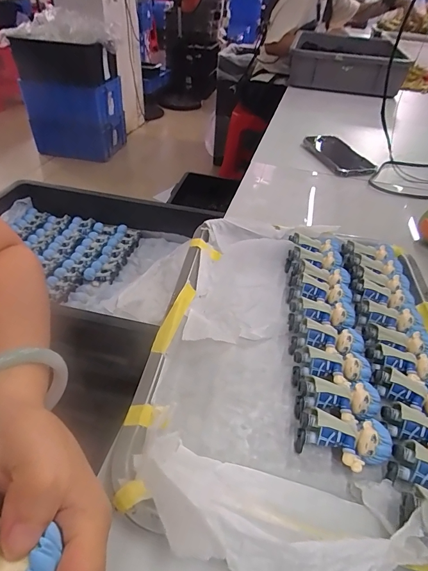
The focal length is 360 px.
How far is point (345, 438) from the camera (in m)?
0.23
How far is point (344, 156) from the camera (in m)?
0.69
